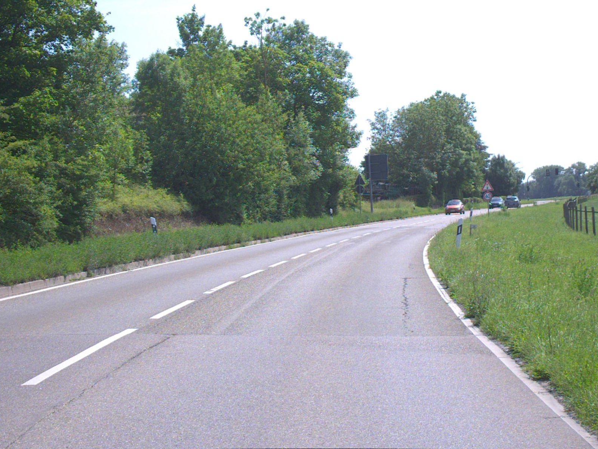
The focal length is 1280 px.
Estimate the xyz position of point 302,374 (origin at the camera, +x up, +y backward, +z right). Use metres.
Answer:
(-1.27, -10.92, 0.03)

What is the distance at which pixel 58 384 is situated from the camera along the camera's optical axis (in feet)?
34.0

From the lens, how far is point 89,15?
137 ft

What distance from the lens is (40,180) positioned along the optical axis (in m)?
35.0

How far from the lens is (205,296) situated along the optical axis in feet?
64.0

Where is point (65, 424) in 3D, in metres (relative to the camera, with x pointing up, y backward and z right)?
(-1.33, -8.57, -1.56)

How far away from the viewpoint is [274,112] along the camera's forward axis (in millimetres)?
76750

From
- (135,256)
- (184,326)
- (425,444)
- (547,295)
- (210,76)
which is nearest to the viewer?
(425,444)

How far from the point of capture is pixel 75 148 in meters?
40.8

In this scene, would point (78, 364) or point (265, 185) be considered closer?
point (78, 364)

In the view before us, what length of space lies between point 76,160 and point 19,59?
481 cm

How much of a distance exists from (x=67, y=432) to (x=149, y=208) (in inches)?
1727

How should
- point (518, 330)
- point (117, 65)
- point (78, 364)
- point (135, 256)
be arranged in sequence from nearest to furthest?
1. point (78, 364)
2. point (518, 330)
3. point (135, 256)
4. point (117, 65)

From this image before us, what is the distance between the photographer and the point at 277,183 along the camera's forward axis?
71.9 metres

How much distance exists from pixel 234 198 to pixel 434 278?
126ft

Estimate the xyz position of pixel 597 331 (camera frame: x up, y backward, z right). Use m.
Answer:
(-1.05, -12.68, 2.96)

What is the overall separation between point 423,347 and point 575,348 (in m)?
2.07

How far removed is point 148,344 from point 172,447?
5.54m

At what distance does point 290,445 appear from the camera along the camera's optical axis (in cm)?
788

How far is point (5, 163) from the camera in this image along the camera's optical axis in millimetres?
34494

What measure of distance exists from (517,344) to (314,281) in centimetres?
1049

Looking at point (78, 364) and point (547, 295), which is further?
point (547, 295)

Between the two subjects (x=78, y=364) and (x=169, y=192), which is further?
(x=169, y=192)
